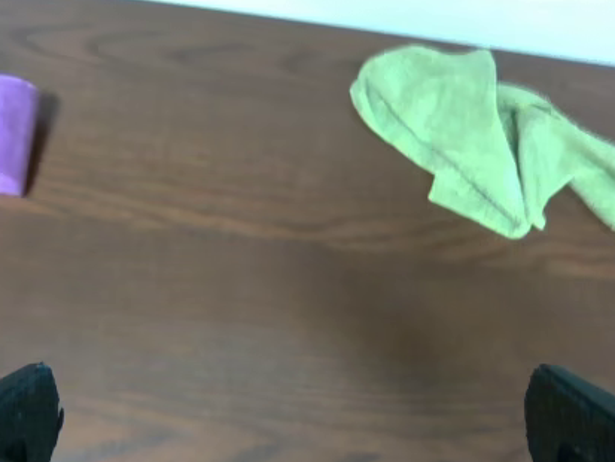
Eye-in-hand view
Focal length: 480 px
- the spot at pixel <128, 148> depth estimate: 50 cm.
- the spot at pixel <584, 225> depth from viewpoint: 53 cm.
- camera depth of the spot at pixel <61, 447>: 35 cm.
- the spot at pixel <527, 276> camera depth: 48 cm.
- farther of the spot at pixel <465, 213> and the spot at pixel <338, 355>: The spot at pixel <465, 213>.
- Distance (the spot at pixel <584, 225>, the spot at pixel <61, 447>): 54 cm.
